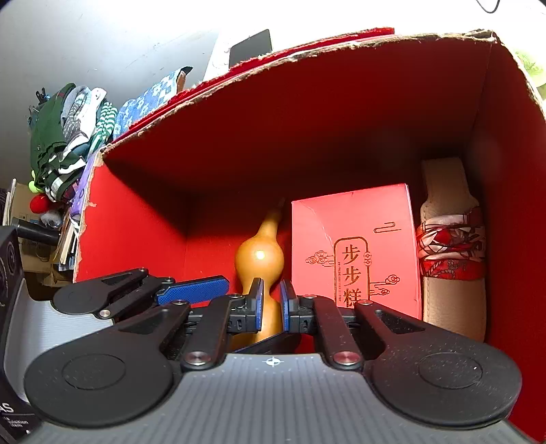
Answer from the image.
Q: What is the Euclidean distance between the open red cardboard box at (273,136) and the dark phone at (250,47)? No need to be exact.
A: about 23 centimeters
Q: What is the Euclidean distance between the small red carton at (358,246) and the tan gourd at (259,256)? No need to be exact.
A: about 7 centimeters
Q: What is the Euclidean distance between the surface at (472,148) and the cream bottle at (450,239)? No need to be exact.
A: about 6 centimeters
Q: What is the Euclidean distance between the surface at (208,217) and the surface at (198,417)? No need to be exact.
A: about 22 centimeters
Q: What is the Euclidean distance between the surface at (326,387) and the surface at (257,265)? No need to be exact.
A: about 12 centimeters
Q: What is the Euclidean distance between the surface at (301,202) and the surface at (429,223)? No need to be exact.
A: about 8 centimeters
